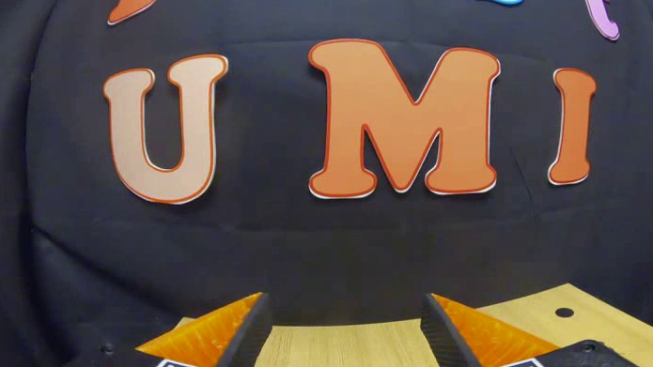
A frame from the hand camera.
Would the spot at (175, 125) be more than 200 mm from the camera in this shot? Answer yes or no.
Yes

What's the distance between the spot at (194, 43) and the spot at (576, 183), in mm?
662

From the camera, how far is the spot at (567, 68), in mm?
345

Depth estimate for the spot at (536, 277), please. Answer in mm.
468

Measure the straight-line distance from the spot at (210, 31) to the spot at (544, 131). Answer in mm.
534

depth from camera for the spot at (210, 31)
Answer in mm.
343

